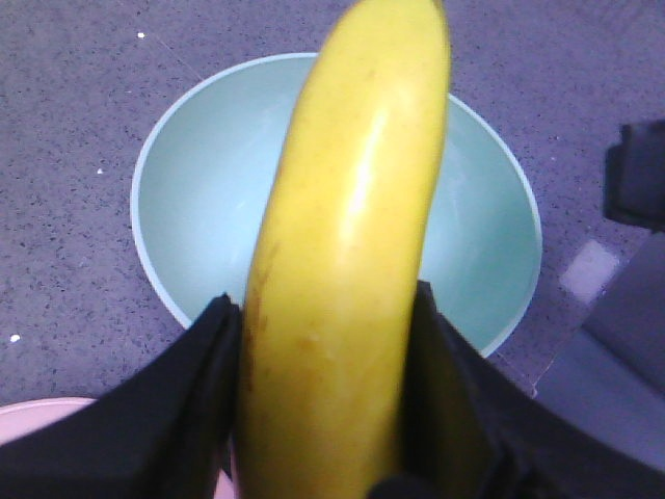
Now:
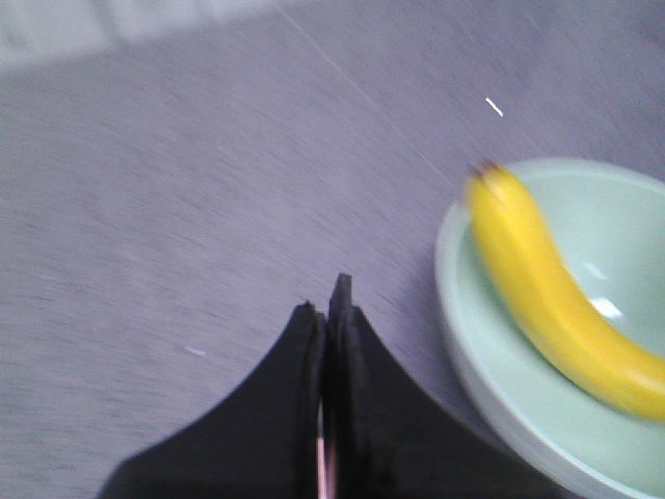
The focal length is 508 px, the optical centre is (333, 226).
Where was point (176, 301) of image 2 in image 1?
out of view
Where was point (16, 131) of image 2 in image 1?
out of view
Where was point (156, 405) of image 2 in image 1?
out of view
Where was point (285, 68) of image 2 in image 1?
out of view
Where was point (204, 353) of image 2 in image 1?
out of view
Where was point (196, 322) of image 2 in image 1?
out of view
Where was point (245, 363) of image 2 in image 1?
out of view
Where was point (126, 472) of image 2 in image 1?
on the gripper
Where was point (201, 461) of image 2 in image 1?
on the gripper
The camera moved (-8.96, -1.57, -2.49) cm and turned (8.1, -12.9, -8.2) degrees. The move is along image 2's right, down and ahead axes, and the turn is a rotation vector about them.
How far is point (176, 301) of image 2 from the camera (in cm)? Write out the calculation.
In image 1: out of view, so can't triangulate
Depth ≈ 36.2 cm
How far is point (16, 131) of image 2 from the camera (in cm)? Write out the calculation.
In image 1: out of view, so can't triangulate
Depth ≈ 46.4 cm
